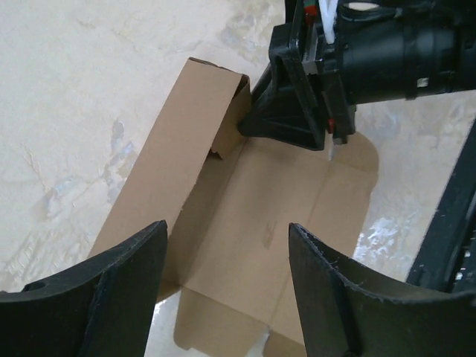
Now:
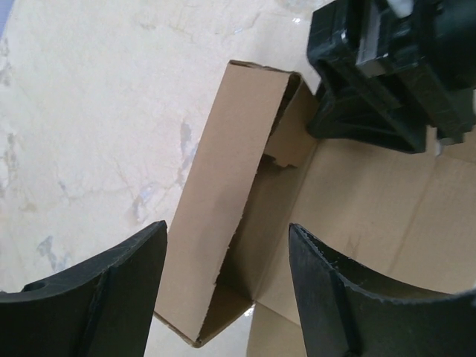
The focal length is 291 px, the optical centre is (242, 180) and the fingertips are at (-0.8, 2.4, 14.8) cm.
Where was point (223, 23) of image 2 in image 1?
[167, 41]
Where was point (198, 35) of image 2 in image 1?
[141, 45]
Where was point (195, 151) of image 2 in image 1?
[126, 148]
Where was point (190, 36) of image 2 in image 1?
[132, 44]
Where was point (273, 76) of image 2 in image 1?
[228, 75]
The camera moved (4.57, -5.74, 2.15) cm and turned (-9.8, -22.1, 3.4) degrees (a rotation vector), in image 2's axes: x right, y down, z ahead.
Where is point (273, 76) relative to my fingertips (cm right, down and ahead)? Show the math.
Same point in image 1: (228, 75)
Lens distortion: small
With the camera's turn undone = (228, 75) rotated by (9.8, 22.1, -3.4) degrees = (339, 3)
Shift in y = 3 − 76 = -73 px
Pixels from centre = 3 − 180 = -177 px
Depth = (focal length × move down − pixels from centre × move ahead) ÷ shift = (291 × (-5.74) − (-177) × 2.15) ÷ (-73) = (-1670.34 − (-380.55)) ÷ (-73) = -1289.79 ÷ (-73) = 17.7 cm
Right of the camera = (x − centre x) × depth ÷ focal length = (273 − 242) × 17.7 ÷ 291 = 1.9 cm
Down from the camera = (y − centre y) × depth ÷ focal length = (76 − 180) × 17.7 ÷ 291 = -6.3 cm
Offset = (right, down, depth) − fingertips = (1.9, -6.3, 17.7) − (-0.8, 2.4, 14.8) = (2.7, -8.7, 2.9) cm
Would closing now pinch that exact spot? no
